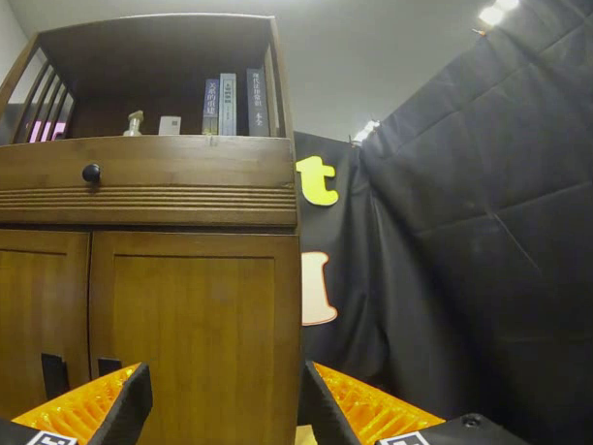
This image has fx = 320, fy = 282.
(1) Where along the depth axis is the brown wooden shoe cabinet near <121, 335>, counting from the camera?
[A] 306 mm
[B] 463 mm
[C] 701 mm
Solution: A
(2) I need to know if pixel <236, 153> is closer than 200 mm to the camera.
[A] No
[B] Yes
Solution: A
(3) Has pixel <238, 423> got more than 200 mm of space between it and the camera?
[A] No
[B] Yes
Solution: B
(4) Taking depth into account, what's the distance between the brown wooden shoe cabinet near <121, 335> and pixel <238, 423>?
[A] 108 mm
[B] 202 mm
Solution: B
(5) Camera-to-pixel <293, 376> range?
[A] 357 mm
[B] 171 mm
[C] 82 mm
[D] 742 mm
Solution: A
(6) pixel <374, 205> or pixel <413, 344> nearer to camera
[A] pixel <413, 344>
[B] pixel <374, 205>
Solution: A
